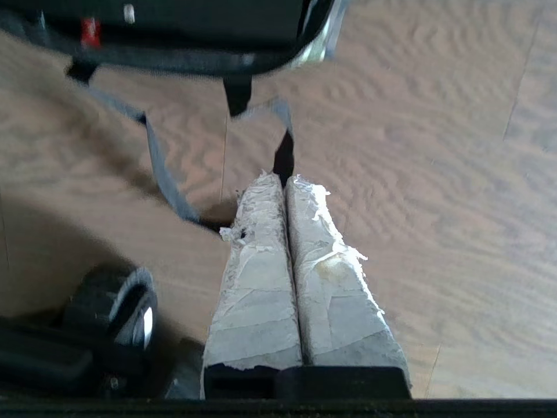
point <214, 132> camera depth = 43.8 centimetres
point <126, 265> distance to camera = 49.9 centimetres
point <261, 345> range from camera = 7.3 centimetres
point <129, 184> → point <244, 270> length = 42.1 centimetres
